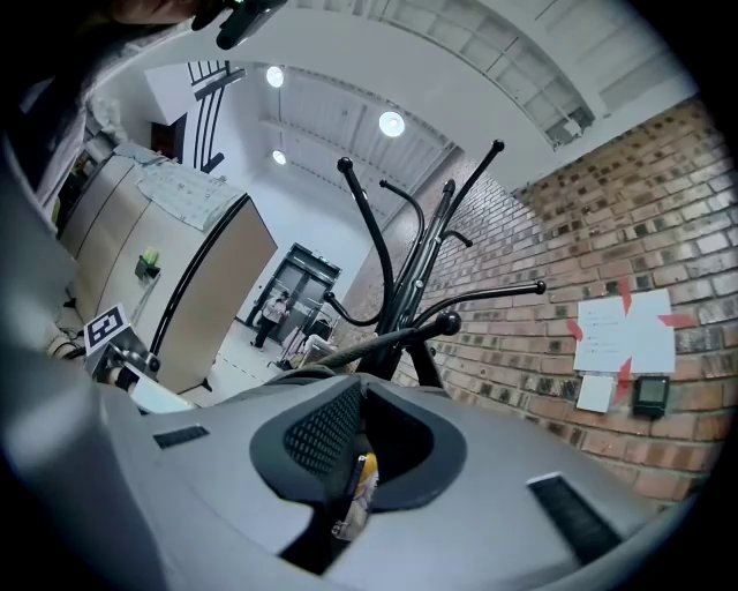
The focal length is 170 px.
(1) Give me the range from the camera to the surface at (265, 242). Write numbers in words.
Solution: one hundred fifty-one centimetres
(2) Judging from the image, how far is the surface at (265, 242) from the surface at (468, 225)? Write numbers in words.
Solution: one hundred seventy-eight centimetres
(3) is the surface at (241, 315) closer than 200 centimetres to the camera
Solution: nope
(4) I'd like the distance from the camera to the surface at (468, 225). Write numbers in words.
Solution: one hundred seventeen centimetres
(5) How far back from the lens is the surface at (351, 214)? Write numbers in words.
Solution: five hundred fifty-nine centimetres
